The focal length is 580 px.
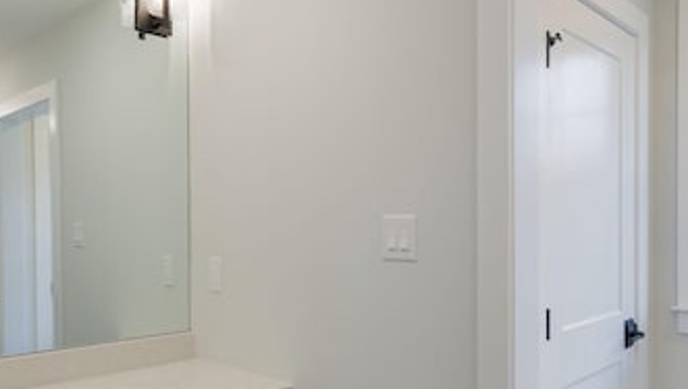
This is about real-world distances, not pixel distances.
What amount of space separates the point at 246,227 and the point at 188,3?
3.25ft

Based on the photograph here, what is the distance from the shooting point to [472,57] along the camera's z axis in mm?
1444

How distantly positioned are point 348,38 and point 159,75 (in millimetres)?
1009

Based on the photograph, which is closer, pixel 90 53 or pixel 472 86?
pixel 472 86

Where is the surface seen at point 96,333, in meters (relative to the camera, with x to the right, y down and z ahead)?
(-0.88, 0.51, 2.26)

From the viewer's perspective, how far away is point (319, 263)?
1869 mm

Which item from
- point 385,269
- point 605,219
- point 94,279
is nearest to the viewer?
point 385,269

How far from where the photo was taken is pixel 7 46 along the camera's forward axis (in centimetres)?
216

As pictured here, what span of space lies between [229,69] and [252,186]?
46 cm

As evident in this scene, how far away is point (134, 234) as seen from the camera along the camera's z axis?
7.98 feet

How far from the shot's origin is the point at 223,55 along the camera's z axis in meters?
2.33

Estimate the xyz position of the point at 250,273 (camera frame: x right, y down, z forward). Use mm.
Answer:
(-319, 287, 2152)

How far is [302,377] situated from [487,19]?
124 centimetres

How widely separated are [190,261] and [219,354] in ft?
1.33

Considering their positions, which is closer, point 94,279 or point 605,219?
point 605,219

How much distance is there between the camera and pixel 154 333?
7.77 feet

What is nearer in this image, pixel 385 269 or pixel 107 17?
pixel 385 269

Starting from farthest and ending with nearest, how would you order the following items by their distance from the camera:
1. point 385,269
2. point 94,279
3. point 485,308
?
point 94,279 > point 385,269 > point 485,308

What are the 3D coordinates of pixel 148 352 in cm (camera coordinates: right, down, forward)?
(-72, 60, 232)

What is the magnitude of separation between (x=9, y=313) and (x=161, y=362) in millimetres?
529

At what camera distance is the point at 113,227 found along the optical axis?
241cm

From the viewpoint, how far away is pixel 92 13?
2380 millimetres

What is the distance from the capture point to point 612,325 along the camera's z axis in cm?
195
